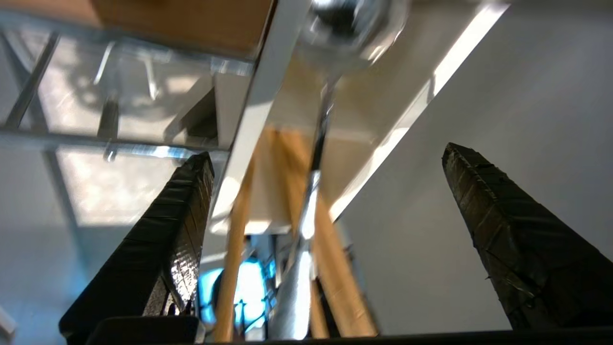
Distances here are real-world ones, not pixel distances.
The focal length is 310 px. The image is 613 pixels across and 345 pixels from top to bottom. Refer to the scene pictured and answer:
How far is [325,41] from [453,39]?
0.05m

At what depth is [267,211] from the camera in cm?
18.5

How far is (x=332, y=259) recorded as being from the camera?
7.20 inches

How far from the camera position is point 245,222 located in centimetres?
17.4

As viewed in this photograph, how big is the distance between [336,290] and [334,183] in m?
0.06

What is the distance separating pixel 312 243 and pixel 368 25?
11.3 cm

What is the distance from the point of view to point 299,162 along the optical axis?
0.20 meters

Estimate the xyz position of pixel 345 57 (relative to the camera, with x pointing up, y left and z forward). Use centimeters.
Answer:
(5.1, -1.7, 13.1)

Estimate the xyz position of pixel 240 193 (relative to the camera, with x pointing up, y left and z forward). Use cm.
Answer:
(-0.9, 3.7, 17.6)

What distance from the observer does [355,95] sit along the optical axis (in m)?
0.16

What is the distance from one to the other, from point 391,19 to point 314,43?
0.104ft

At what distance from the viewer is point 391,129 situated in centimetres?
15.5

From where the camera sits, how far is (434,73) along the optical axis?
133 millimetres

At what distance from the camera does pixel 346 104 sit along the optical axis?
16.6cm

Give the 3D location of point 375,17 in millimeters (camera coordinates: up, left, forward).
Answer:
(62, -27, 120)

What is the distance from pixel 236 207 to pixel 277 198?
0.03 metres

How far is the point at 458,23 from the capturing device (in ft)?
0.39
